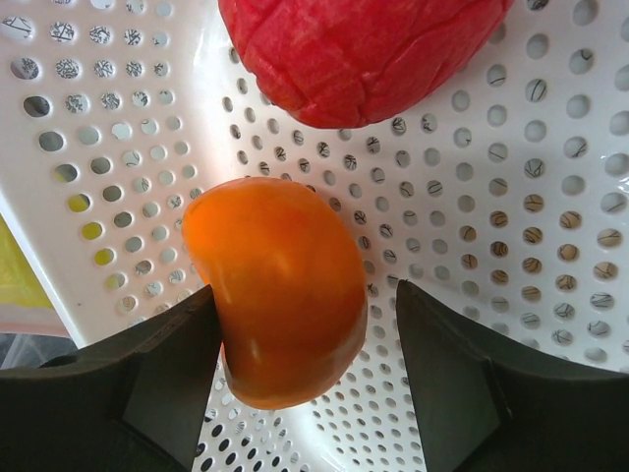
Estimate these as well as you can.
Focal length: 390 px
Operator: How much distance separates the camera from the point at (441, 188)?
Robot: 14.1 cm
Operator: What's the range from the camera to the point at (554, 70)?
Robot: 10.8 cm
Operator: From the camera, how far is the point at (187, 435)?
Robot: 10.3 cm
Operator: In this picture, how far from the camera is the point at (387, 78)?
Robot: 7.9 cm
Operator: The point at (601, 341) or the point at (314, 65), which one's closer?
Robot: the point at (314, 65)
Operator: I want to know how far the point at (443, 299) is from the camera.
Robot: 16.1 cm
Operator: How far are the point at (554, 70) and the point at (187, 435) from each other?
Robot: 14.4 cm
